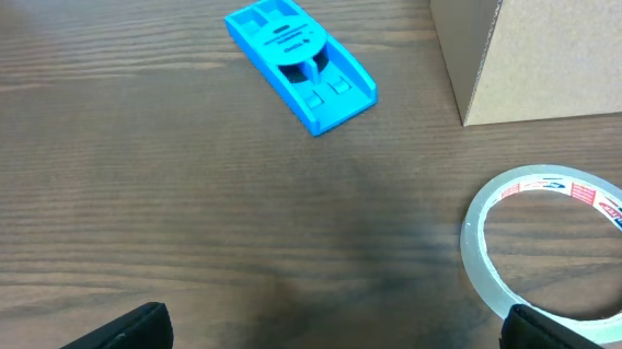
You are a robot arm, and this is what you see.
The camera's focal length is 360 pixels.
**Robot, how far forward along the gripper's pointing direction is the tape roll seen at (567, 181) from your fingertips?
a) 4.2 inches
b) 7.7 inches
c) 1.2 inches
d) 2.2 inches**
a

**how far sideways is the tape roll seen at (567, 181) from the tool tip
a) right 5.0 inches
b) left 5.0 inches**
a

